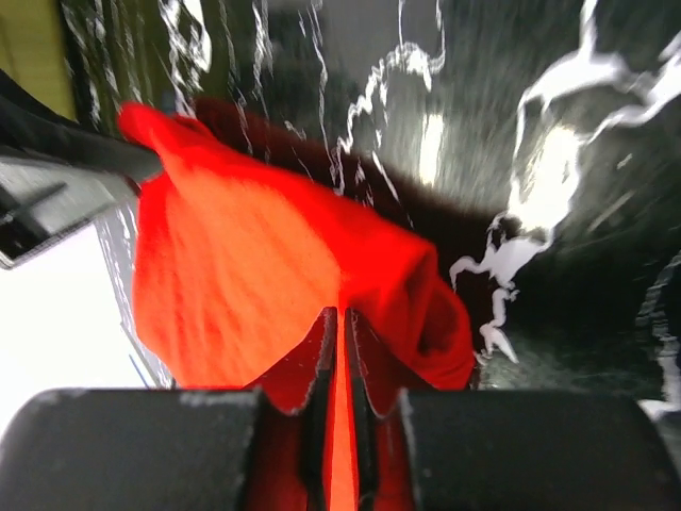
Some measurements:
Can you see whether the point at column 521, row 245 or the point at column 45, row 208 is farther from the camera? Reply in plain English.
Of the point at column 521, row 245 and the point at column 45, row 208, the more distant from the viewpoint is the point at column 45, row 208.

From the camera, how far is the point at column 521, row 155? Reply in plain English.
The z-distance from the camera to the point at column 521, row 155 is 0.101 m.

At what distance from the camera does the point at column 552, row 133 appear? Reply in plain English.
The camera sees the point at column 552, row 133 at a depth of 0.094 m.

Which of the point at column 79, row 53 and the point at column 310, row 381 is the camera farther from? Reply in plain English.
Measured from the camera, the farther of the point at column 79, row 53 and the point at column 310, row 381 is the point at column 79, row 53.

